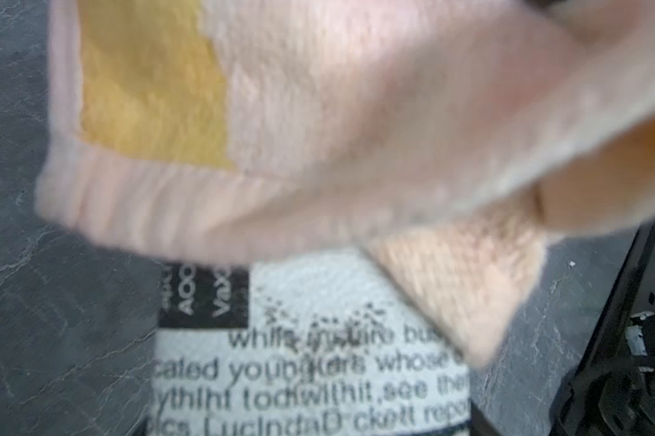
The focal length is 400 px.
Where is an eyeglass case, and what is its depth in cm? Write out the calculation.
Location: (306, 402)
Endpoints: (152, 389), (469, 389)
Apparent span = 469 - 152 = 317 px
True span ≈ 5.7 cm
Depth = focal length · true span / apparent span = 400 · 5.7 / 317 = 7.2 cm
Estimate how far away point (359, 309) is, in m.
0.070
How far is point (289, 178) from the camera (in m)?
0.069
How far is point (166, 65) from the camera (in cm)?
6.8
